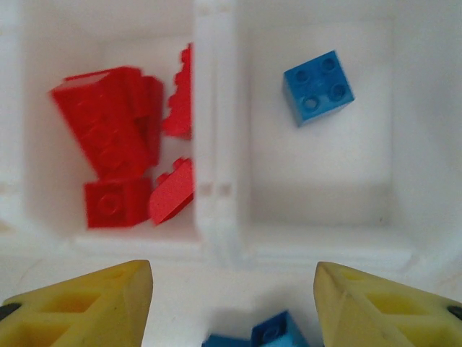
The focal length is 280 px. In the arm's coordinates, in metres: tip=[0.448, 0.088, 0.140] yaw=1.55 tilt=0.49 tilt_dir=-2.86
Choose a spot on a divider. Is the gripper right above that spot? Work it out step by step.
Divider: pixel (213, 144)
Spot straight below the gripper: (254, 226)
Gap right in the image ≈ -0.017 m
Gap up in the image ≈ 0.048 m
Image right, in the arm's axes = (cos(yaw), sin(yaw)) = (cos(1.55), sin(1.55)) = (0.021, 1.000)
Image up, in the arm's axes = (-sin(yaw), cos(yaw)) = (-1.000, 0.021)
Move = gap right · image right + gap up · image up = -0.017 · (0.021, 1.000) + 0.048 · (-1.000, 0.021) = (-0.048, -0.016) m
Target = tip + move = (0.448, 0.088) + (-0.048, -0.016) = (0.400, 0.072) m
Length of the move = √((-0.048)² + (-0.016)²) = 0.051 m
Lined up (within 0.02 m)? 0.051 ≥ 0.02, so no
